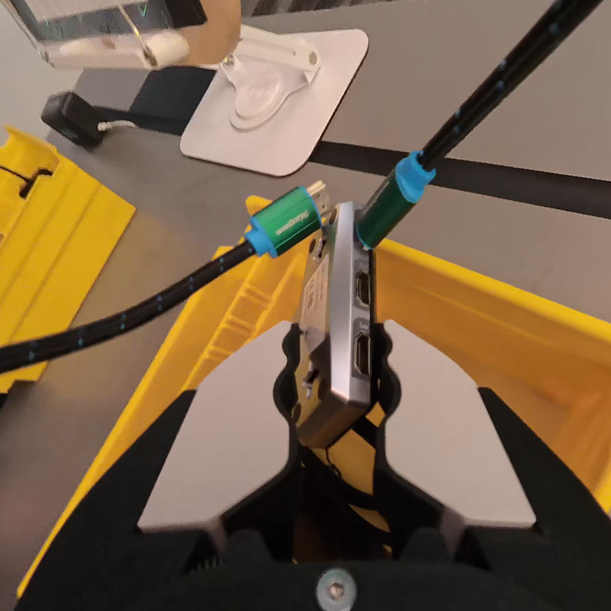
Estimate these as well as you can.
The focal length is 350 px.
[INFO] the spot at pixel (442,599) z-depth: 0.04 m.
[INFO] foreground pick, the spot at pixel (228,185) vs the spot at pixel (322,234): The spot at pixel (322,234).
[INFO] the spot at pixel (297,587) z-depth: 0.05 m.
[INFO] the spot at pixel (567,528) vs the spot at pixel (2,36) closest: The spot at pixel (567,528).
